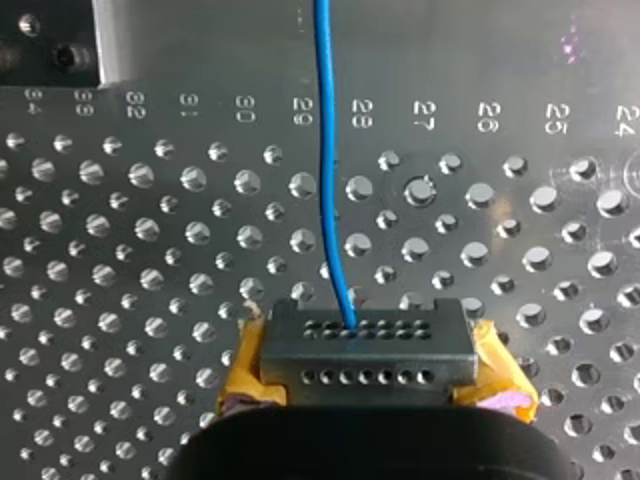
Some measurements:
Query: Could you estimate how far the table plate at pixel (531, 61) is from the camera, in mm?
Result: 177 millimetres
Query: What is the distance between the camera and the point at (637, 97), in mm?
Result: 172 millimetres
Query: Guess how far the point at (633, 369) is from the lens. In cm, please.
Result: 19.5 centimetres
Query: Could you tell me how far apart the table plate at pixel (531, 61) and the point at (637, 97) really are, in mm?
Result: 32 millimetres
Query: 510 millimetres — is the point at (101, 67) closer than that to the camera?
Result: yes
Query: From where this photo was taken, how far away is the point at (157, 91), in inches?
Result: 8.3 inches
